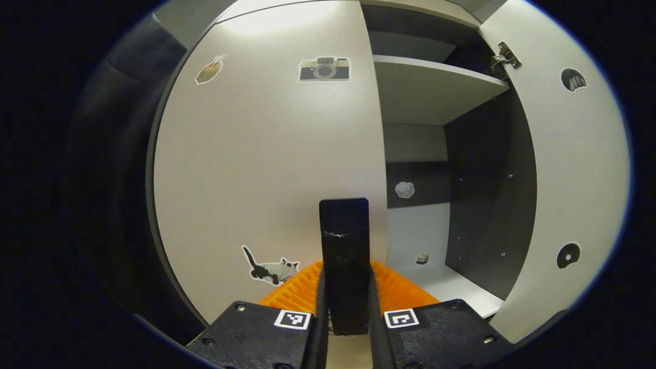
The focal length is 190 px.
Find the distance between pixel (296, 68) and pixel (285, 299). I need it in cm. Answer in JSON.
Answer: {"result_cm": 19.9}
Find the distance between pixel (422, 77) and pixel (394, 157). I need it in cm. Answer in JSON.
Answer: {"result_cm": 25.1}
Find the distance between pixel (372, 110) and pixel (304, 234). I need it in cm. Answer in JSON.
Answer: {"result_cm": 12.5}
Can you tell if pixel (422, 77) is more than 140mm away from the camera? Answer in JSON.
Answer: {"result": true}
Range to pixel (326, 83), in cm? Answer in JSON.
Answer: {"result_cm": 14.3}
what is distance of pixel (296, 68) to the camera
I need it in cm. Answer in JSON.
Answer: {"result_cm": 14.4}
